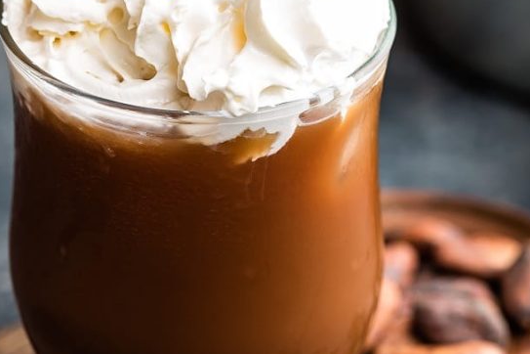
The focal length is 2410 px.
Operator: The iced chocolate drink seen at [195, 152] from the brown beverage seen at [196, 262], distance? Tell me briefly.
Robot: Roughly 2.5 centimeters.
